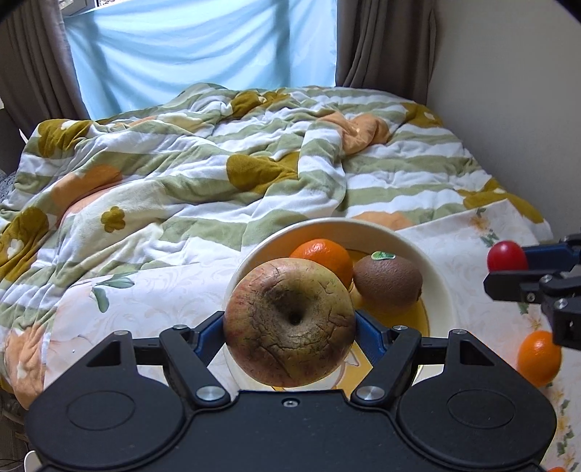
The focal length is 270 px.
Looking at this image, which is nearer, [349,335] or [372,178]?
[349,335]

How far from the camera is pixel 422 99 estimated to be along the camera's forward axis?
1.03 metres

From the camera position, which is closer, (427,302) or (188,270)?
(427,302)

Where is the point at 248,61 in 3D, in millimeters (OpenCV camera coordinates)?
(-197, -905, 1026)

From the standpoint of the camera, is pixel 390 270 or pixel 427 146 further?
pixel 427 146

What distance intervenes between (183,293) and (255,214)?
0.981 ft

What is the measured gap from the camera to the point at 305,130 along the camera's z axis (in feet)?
2.31

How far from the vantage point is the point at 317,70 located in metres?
1.13

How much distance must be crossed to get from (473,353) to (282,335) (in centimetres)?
7.7

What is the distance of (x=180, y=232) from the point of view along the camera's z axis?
53.0cm

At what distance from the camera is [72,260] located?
0.47 m

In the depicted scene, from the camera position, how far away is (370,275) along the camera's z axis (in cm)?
21.2

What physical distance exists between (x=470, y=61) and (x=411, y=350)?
1.14m

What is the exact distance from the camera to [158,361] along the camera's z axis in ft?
0.28

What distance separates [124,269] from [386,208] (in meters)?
0.56

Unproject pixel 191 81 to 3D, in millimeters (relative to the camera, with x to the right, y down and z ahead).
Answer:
(-474, -824, 1041)

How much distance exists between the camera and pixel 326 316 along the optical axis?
4.57 inches
